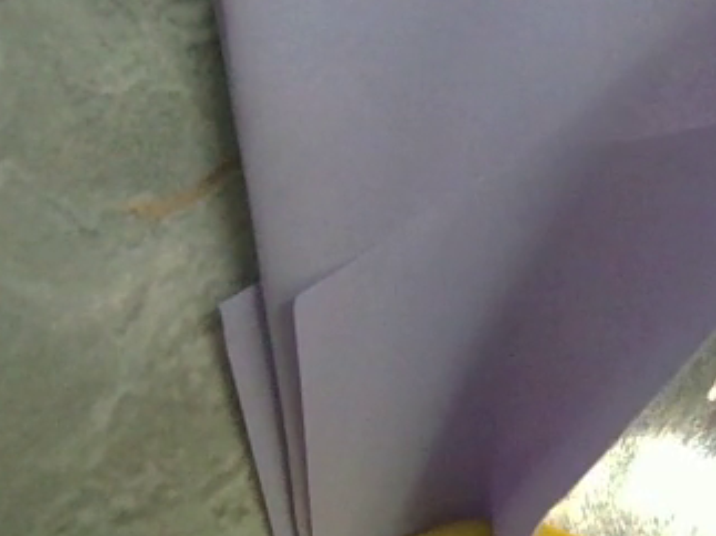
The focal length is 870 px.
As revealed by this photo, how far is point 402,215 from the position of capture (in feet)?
0.241

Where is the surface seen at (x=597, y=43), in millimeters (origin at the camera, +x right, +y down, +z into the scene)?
(21, -19, 72)

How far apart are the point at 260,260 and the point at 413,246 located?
14 mm

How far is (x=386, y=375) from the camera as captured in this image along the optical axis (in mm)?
78

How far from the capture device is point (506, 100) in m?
0.073

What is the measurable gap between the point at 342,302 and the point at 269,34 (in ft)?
0.074

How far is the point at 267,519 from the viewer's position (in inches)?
2.98

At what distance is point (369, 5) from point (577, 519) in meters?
0.077

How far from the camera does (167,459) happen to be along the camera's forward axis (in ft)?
0.221

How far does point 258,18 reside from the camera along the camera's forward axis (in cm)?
6.2

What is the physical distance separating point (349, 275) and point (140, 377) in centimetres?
1.8

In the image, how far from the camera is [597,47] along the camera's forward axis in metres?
0.072

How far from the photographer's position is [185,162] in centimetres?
6.3

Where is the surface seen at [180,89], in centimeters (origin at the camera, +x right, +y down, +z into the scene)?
(-1.2, -1.2, 6.1)

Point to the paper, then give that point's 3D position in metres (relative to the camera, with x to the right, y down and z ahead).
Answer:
[597, 43], at (0.021, -0.019, 0.072)
